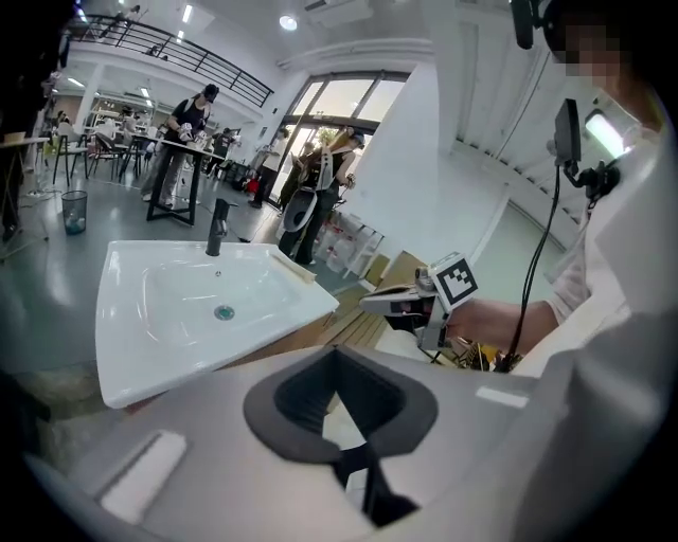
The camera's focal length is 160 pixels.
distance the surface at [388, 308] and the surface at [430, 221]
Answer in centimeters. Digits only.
237.7
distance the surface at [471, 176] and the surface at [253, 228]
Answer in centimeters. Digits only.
323.4
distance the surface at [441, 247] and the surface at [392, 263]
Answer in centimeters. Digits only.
75.9
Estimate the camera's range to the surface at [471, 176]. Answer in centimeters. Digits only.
170.3
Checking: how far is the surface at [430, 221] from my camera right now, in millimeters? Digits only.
2093
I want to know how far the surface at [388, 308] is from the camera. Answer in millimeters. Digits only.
247
